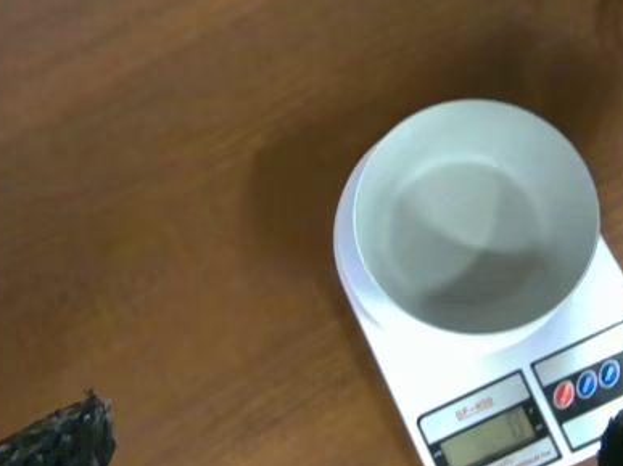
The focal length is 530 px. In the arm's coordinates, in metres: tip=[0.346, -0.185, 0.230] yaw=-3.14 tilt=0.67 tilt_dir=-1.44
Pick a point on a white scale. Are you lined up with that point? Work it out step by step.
White scale: pixel (509, 410)
Spot straight below the gripper: (397, 384)
Offset right in the picture ~ 0.065 m
Offset up in the picture ~ -0.014 m
Picture right, in the arm's axes = (cos(yaw), sin(yaw)) = (cos(-3.14), sin(-3.14)) = (-1.000, -0.002)
Picture up, in the arm's axes = (-sin(yaw), cos(yaw)) = (0.002, -1.000)
Move = offset right * picture right + offset up * picture up = 0.065 * (-1.000, -0.002) + (-0.014) * (0.002, -1.000) = (-0.065, 0.014) m
Target = tip + move = (0.346, -0.185) + (-0.065, 0.014) = (0.281, -0.171) m
Distance to move = sqrt((-0.065)**2 + 0.014**2) = 0.066 m
Lined up (within 0.02 m)? 0.066 >= 0.02, so no
